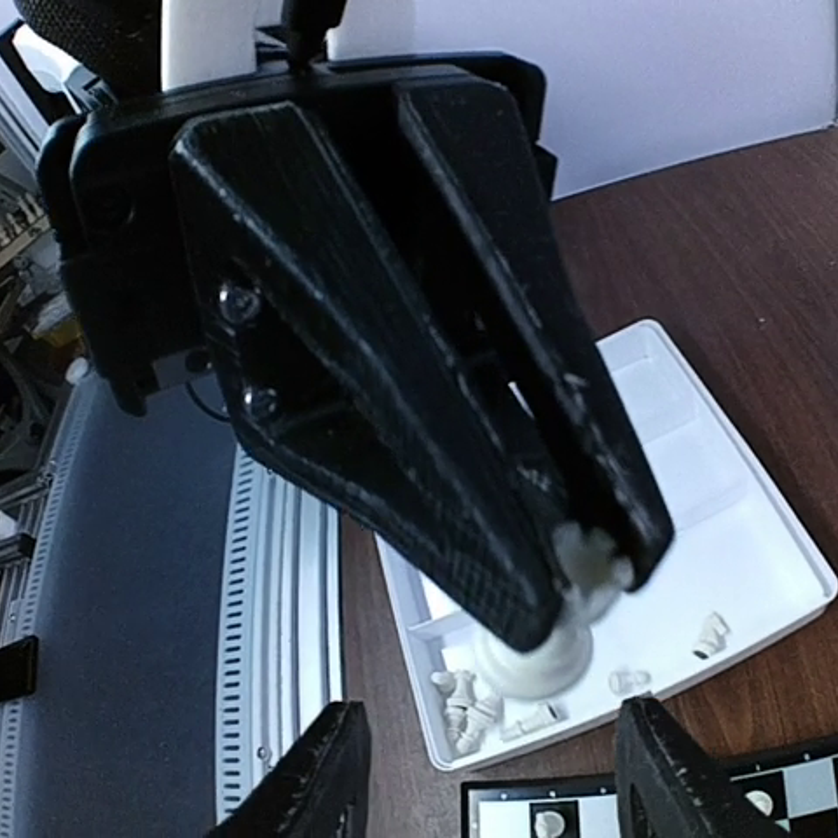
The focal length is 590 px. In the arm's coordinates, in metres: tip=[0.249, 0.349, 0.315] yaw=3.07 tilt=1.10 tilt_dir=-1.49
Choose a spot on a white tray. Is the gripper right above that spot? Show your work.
White tray: at (744, 559)
Where the gripper would land: (628, 783)
Error right in the image ≈ 0.096 m
Error up in the image ≈ 0.140 m
Image right, in the arm's axes = (cos(yaw), sin(yaw)) = (cos(3.07), sin(3.07)) = (-0.997, 0.072)
Image up, in the arm's axes = (-sin(yaw), cos(yaw)) = (-0.072, -0.997)
Move = error right × image right + error up × image up = 0.096 × (-0.997, 0.072) + 0.140 × (-0.072, -0.997) = (-0.106, -0.133) m
Goal = tip + move = (0.249, 0.349) + (-0.106, -0.133) = (0.143, 0.216) m
Distance to move = √((-0.106)² + (-0.133)²) = 0.170 m
Lined up (within 0.02 m)? 0.170 ≥ 0.02, so no
